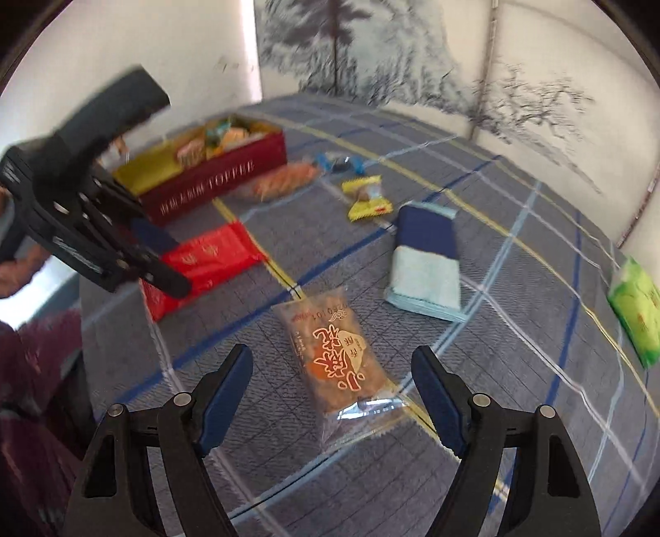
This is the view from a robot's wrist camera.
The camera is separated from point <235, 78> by 87.9cm.
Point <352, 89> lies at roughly 67.5cm from the camera.
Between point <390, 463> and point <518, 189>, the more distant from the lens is point <518, 189>.
